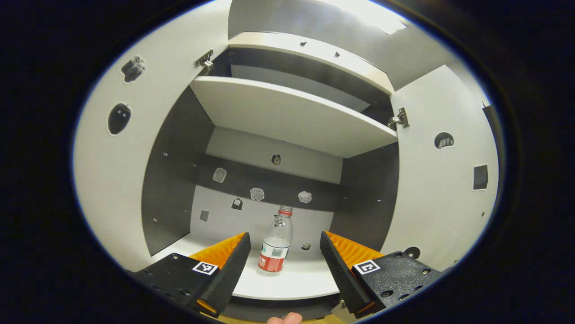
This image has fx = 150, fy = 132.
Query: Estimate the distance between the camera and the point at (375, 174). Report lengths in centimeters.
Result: 35.4
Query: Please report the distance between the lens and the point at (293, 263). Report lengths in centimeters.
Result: 38.7
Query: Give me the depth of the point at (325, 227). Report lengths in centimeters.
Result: 50.0
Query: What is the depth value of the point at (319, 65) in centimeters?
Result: 29.7
